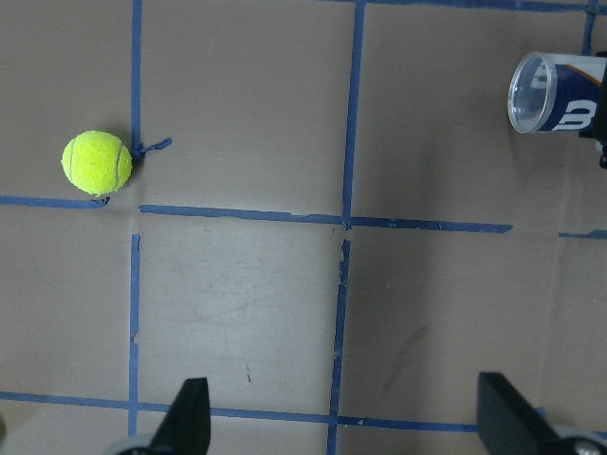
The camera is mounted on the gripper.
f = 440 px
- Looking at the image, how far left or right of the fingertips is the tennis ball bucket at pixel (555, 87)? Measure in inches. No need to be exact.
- It's 8 in to the right.
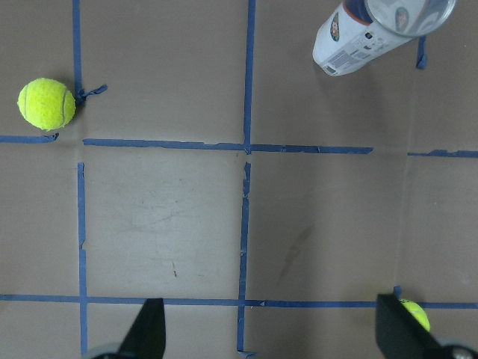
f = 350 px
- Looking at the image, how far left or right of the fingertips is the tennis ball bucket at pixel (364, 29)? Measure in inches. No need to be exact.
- It's 4 in to the right.
